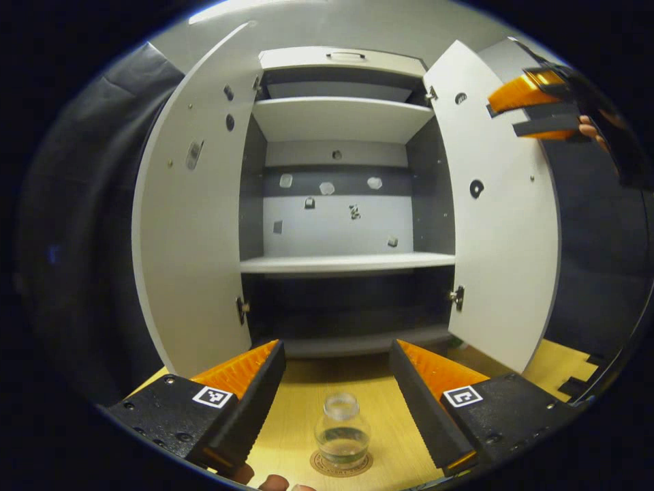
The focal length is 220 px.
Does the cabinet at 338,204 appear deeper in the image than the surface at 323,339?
Yes.
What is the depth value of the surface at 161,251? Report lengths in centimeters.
I'd say 18.2cm.
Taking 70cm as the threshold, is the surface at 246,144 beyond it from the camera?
No.
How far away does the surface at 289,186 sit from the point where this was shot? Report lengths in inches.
Looks like 25.0in.
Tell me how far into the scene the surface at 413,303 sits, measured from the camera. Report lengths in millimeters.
Maybe 631mm.
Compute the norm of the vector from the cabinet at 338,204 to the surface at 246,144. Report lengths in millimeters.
Estimated: 329mm.
